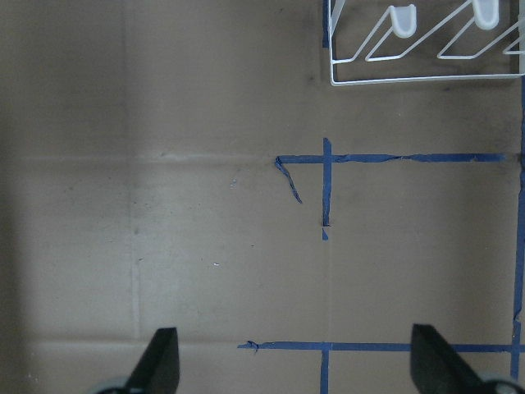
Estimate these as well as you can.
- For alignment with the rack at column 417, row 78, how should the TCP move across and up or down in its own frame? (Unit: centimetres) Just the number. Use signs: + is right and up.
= 17.2, 16.6
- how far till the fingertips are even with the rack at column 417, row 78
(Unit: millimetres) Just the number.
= 320
